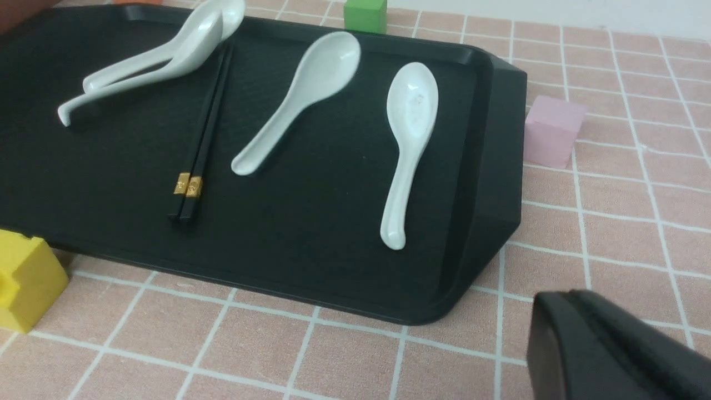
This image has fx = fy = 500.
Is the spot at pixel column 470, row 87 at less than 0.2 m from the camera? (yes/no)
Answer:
No.
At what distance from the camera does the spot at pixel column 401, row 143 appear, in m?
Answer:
0.352
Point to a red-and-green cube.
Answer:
Red-and-green cube not found.
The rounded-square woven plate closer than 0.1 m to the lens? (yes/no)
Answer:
Not visible.
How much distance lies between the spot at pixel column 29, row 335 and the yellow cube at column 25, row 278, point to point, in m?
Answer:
0.030
